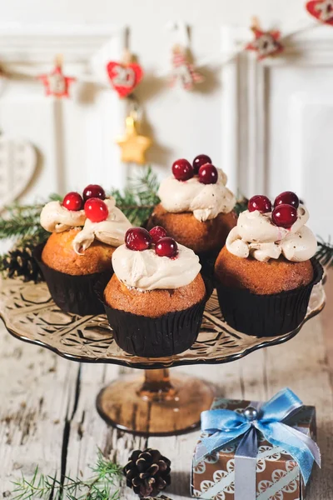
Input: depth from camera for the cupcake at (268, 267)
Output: 0.70 m
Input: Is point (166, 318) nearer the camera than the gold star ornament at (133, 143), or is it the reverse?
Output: Point (166, 318)
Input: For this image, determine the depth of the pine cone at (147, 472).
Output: 0.67 m
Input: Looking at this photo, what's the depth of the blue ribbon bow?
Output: 0.67 m
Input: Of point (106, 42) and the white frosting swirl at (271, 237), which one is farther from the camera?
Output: Point (106, 42)
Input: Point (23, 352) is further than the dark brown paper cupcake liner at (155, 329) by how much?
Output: 0.16 m
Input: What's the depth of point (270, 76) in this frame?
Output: 1.17 m
